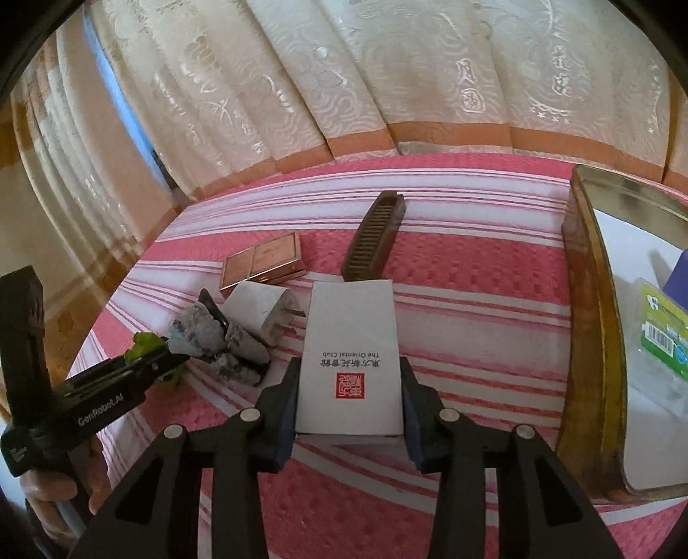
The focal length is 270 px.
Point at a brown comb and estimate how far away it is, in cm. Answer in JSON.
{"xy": [372, 237], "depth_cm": 18.4}
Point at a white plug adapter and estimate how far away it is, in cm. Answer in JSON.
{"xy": [267, 312], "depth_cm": 15.6}
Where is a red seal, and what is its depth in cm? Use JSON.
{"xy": [350, 385], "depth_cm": 9.9}
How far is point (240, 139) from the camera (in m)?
0.353
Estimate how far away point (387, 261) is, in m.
0.184
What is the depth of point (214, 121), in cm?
32.7
